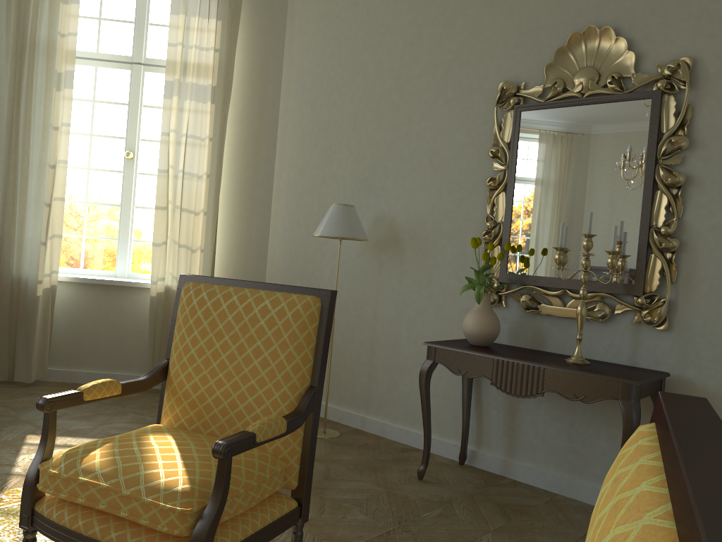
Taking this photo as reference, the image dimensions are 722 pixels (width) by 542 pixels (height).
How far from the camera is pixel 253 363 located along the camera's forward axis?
215 centimetres

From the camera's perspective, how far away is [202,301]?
228 cm

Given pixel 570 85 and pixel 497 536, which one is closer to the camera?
pixel 497 536

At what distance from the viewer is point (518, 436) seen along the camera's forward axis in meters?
3.64

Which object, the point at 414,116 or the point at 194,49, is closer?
the point at 414,116

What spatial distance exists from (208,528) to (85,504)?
42 centimetres

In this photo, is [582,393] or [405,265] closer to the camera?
[582,393]

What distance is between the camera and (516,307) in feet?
12.1

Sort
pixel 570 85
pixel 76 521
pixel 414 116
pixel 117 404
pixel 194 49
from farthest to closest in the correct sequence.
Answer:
pixel 194 49
pixel 117 404
pixel 414 116
pixel 570 85
pixel 76 521

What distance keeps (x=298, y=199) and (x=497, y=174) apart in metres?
1.75

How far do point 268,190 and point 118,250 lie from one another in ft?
4.67

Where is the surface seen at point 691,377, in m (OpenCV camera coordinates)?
(1.61, 0.52, 3.06)

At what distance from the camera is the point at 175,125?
16.4 feet

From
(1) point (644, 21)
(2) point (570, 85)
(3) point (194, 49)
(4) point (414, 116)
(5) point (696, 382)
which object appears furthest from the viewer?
(3) point (194, 49)

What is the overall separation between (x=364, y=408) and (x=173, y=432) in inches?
97.4

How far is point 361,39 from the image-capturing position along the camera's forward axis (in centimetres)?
458

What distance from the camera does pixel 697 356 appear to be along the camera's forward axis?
120 inches

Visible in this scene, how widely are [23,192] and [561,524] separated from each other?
446 cm

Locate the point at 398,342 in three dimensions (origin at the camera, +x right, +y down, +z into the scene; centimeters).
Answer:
(25, 49, 425)

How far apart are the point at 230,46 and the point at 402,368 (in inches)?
112

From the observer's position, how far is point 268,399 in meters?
2.10

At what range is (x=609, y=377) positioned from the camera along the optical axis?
110 inches

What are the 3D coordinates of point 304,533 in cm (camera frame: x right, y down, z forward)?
(-24, 113, 270)
